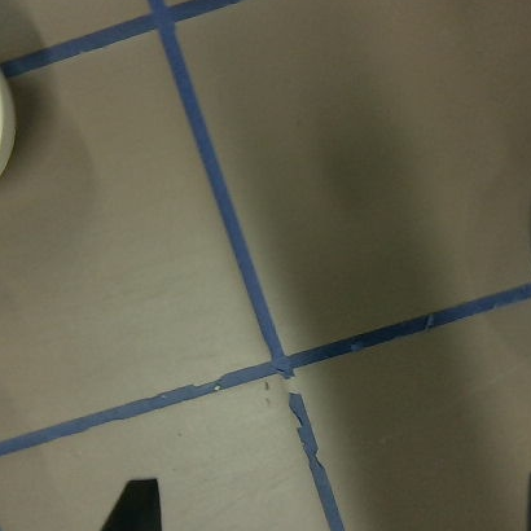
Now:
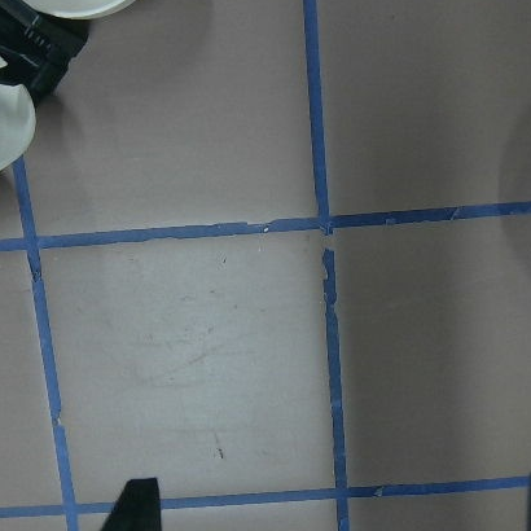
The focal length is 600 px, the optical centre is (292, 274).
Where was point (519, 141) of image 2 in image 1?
[484, 224]
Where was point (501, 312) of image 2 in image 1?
[512, 420]
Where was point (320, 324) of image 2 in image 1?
[306, 478]
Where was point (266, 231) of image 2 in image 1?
[217, 389]
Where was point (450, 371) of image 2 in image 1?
[468, 497]
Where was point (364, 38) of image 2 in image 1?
[275, 153]
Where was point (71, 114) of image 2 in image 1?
out of view
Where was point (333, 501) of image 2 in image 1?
out of view
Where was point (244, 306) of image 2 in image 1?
[214, 477]
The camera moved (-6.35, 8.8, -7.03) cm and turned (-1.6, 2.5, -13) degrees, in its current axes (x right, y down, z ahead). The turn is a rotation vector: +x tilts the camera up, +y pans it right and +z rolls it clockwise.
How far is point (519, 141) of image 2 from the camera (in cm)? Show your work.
In image 1: (484, 224)
Lens distortion: small
With the camera's turn undone = (484, 224) rotated by (1.6, -2.5, 13) degrees = (464, 249)
Parallax in y = 249 − 141 = 108 px
Pixels from centre = 249 − 274 = -25 px
Depth = (focal length × move down − pixels from centre × move ahead) ÷ parallax = (600 × 8.8 − (-25) × (-7.03)) ÷ 108 = (5280 − 175.75) ÷ 108 = 5104.25 ÷ 108 = 47.3 cm
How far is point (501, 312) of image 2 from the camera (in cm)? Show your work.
In image 1: (512, 420)
Lens distortion: small
With the camera's turn undone = (512, 420) rotated by (1.6, -2.5, 13) degrees = (446, 442)
Parallax in y = 442 − 312 = 130 px
Pixels from centre = 442 − 274 = 168 px
Depth = (focal length × move down − pixels from centre × move ahead) ÷ parallax = (600 × 8.8 − 168 × (-7.03)) ÷ 130 = (5280 − (-1181.04)) ÷ 130 = 6461.04 ÷ 130 = 49.7 cm
